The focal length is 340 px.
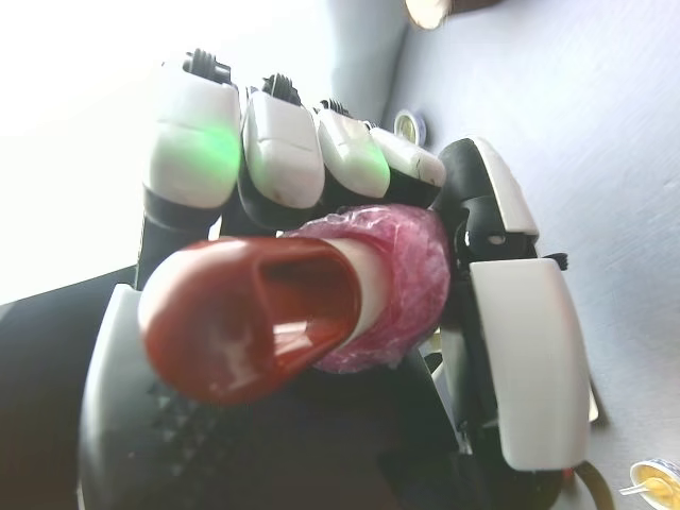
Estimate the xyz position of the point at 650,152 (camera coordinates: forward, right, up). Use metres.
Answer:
(0.189, 0.183, 0.072)

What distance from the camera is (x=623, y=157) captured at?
0.669 feet

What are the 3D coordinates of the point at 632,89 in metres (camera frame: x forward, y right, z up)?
(0.186, 0.171, 0.108)

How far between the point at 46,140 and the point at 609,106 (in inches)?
18.63

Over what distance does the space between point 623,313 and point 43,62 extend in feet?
1.70

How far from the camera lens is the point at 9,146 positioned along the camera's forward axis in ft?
1.00

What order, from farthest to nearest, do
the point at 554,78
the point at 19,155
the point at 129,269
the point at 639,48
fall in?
the point at 129,269 → the point at 19,155 → the point at 554,78 → the point at 639,48

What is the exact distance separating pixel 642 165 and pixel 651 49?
0.207 ft

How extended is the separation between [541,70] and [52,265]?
0.54 meters

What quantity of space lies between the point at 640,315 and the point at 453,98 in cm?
24.0

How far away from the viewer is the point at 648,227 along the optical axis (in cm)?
20.4

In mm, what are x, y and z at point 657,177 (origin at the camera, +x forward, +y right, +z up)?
(191, 188, 57)

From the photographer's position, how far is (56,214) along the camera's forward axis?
14.27 inches

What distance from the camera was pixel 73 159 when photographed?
1.107 feet

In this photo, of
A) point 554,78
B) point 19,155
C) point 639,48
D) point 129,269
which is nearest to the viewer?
point 639,48

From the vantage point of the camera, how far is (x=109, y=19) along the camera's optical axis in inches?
11.07

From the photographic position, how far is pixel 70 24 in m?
0.27

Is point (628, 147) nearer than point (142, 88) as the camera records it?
Yes

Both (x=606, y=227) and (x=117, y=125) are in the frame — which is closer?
(x=606, y=227)

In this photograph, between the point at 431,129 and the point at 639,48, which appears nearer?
the point at 639,48

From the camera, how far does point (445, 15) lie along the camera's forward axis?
0.23 metres

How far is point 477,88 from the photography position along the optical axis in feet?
0.94

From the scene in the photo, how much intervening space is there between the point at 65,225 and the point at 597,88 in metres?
0.51
